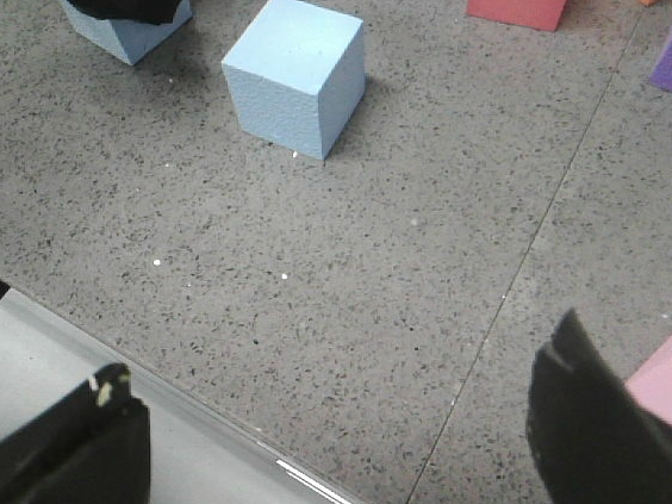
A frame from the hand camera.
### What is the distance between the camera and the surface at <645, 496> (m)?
0.079 m

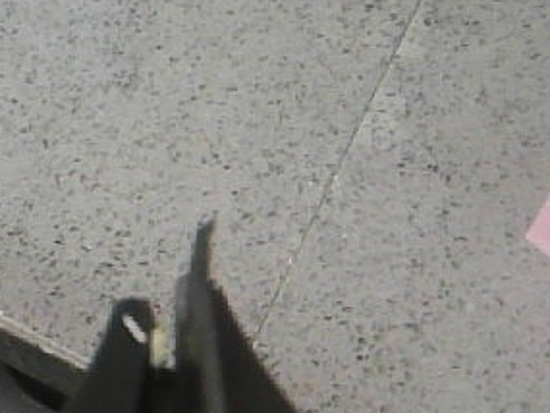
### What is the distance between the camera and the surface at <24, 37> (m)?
0.355 m

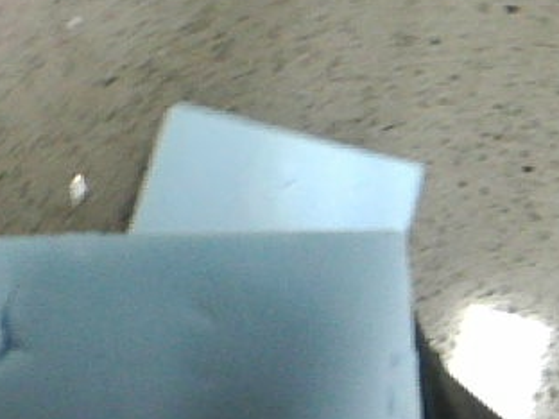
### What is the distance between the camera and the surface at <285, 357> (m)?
0.088 m

